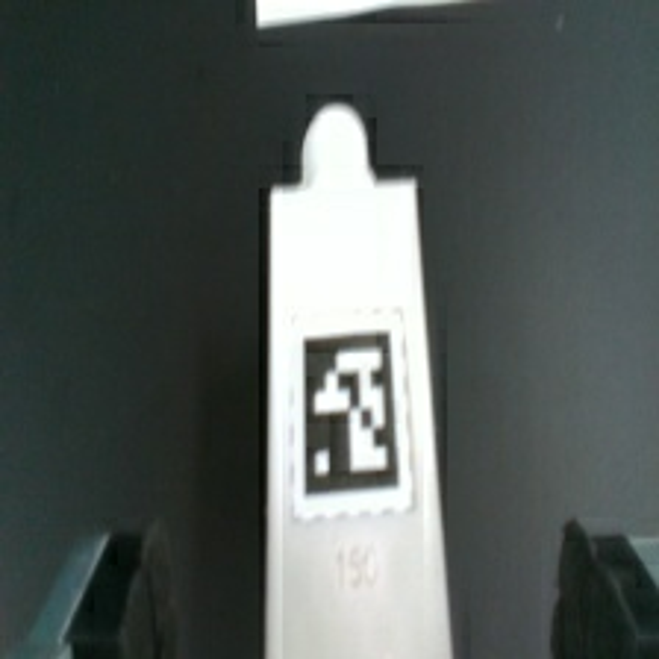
- pixel (298, 460) depth estimate: 0.100 m
- pixel (386, 286) to pixel (451, 145) dist: 0.064 m
- lens-to-pixel (451, 145) distance: 0.160 m
- pixel (386, 286) camera depth: 0.110 m
